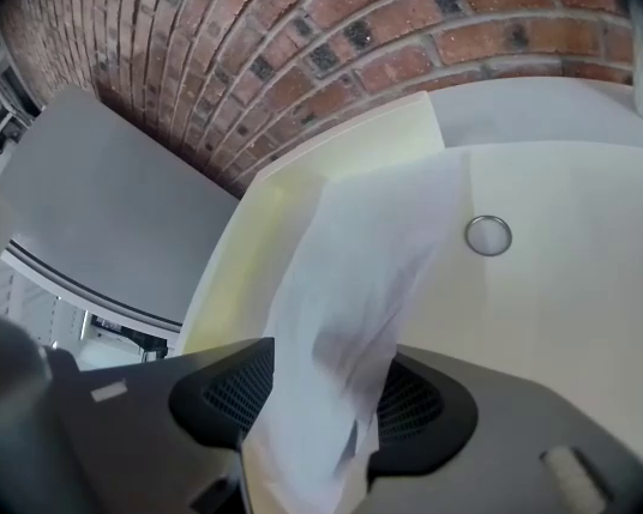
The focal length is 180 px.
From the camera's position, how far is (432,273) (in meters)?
0.106

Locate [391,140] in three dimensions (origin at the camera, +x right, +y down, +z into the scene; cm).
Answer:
(6.2, -10.3, 13.9)

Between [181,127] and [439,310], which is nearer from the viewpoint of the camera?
[439,310]

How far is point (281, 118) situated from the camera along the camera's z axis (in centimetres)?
32.4

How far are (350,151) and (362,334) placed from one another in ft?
0.553

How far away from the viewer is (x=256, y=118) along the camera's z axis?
0.338 meters

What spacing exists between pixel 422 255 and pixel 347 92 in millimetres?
298

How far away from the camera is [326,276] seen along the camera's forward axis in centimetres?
16.2

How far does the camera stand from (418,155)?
13.8cm

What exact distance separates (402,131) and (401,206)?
0.215 ft

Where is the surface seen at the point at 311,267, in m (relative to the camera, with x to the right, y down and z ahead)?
(-0.010, 0.011, 0.179)

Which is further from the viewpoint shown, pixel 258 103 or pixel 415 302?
pixel 258 103

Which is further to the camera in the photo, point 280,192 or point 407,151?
point 280,192

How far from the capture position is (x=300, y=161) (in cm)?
19.8

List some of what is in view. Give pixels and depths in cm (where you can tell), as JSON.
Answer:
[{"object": "cream tray", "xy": [334, 159], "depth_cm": 18.2}, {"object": "round metal grommet", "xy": [488, 234]}]

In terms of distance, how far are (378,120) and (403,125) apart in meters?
0.021

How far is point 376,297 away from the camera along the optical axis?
0.126m

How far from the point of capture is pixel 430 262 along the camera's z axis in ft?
0.361
